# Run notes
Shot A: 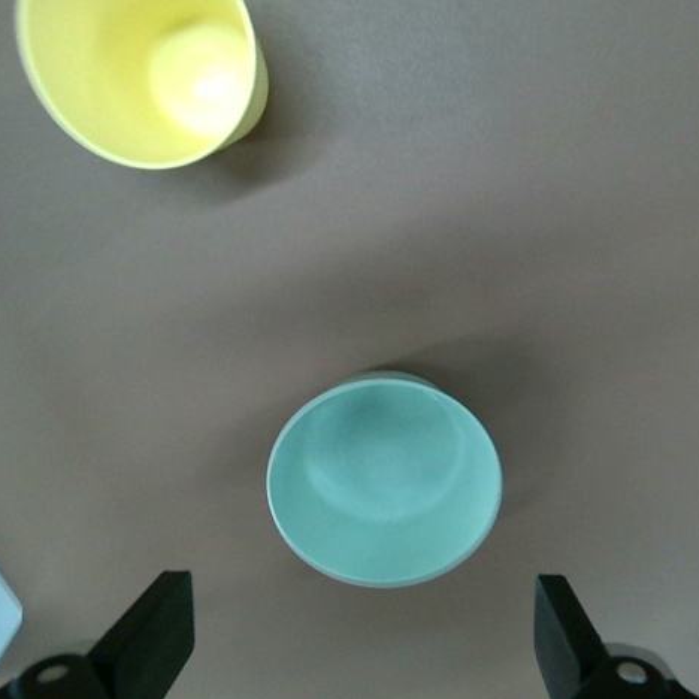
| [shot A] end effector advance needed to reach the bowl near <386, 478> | 6.7 in |
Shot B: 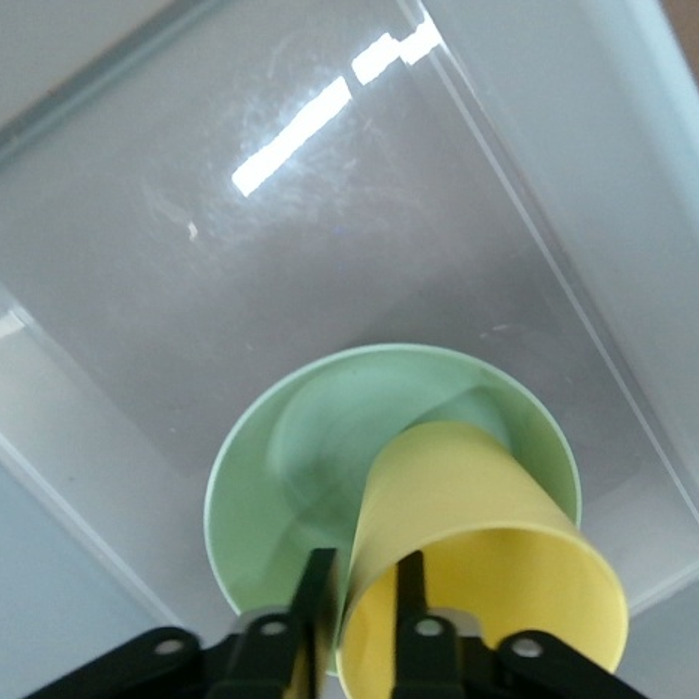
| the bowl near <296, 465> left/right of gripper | left |
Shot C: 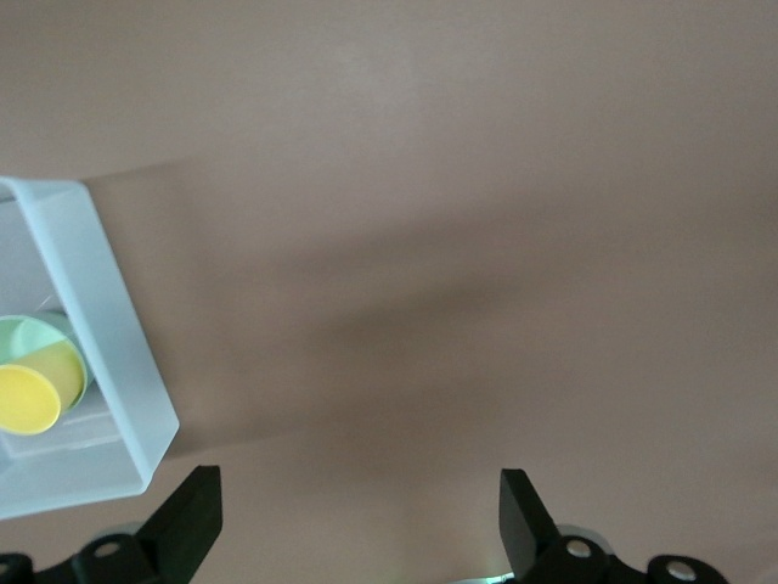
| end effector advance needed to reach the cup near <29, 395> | 11.1 in |
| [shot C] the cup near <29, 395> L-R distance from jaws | 13.4 in to the left |
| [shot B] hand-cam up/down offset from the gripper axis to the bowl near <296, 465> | 0.7 in up |
